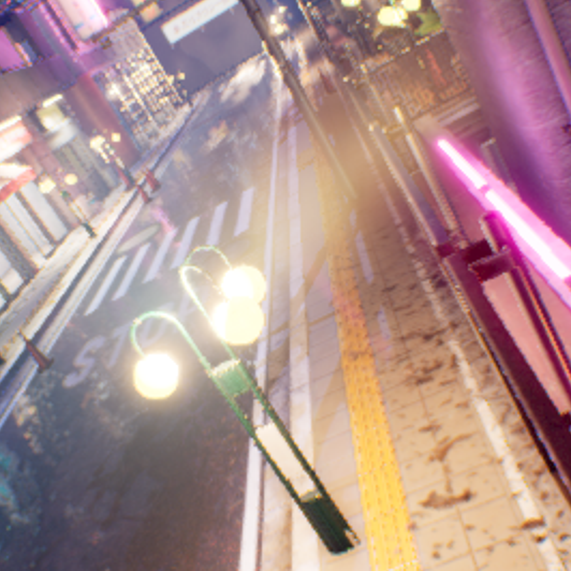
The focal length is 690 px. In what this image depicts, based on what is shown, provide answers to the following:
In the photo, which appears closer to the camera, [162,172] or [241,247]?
[241,247]

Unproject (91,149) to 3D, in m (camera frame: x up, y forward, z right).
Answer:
(5.49, 27.05, -7.86)

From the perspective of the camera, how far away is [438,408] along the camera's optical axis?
572 centimetres

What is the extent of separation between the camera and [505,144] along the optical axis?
34.8 ft

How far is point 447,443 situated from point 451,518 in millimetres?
738

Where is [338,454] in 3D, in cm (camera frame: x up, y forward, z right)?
(-142, 587, 43)

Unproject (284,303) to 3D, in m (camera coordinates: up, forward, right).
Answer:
(-0.25, 9.64, -0.04)

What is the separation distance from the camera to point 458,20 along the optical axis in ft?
30.8

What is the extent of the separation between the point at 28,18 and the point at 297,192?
17.3 meters

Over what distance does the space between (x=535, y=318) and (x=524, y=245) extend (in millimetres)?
4122

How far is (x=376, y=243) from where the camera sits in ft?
30.4

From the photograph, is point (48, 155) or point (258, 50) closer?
point (48, 155)

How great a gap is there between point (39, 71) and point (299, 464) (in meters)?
22.3

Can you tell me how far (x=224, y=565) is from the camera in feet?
18.8

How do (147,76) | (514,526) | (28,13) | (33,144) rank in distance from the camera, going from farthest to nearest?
1. (147,76)
2. (28,13)
3. (33,144)
4. (514,526)

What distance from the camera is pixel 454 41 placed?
34.3ft

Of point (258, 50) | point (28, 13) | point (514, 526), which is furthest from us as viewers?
point (258, 50)

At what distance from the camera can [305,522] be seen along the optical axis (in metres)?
5.35

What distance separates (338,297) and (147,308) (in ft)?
17.7

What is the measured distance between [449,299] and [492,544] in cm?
308

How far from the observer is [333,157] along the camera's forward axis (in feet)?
35.9

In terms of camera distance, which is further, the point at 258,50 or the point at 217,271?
the point at 258,50

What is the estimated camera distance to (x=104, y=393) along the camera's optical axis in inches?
403
